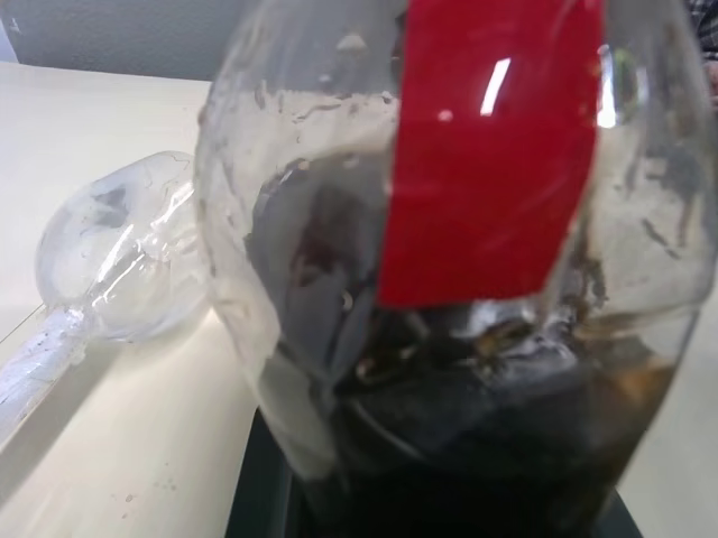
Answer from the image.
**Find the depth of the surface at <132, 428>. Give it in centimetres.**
16.8 centimetres

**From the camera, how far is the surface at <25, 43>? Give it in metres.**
0.523 metres

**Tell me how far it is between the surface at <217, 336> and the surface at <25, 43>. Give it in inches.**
21.8 inches

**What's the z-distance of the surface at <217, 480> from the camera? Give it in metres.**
0.154 metres

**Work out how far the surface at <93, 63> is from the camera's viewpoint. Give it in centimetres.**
52.7 centimetres

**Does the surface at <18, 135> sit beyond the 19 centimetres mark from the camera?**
Yes

